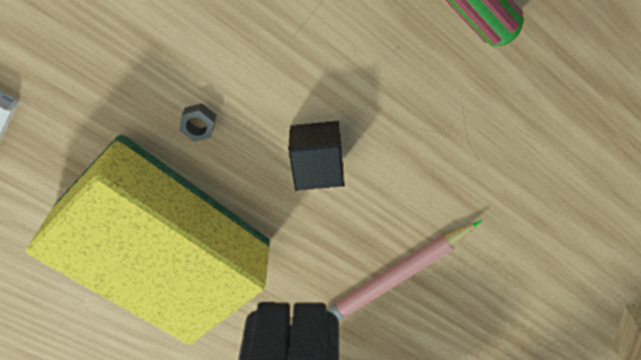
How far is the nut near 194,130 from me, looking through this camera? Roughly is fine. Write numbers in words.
Twenty-eight centimetres
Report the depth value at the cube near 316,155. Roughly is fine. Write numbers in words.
Twenty-seven centimetres
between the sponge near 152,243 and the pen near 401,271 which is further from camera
The pen
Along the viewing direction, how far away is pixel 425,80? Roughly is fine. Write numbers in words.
Twenty-seven centimetres
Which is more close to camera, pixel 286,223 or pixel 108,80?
Pixel 108,80
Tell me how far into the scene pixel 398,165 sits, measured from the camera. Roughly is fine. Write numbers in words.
Thirty centimetres
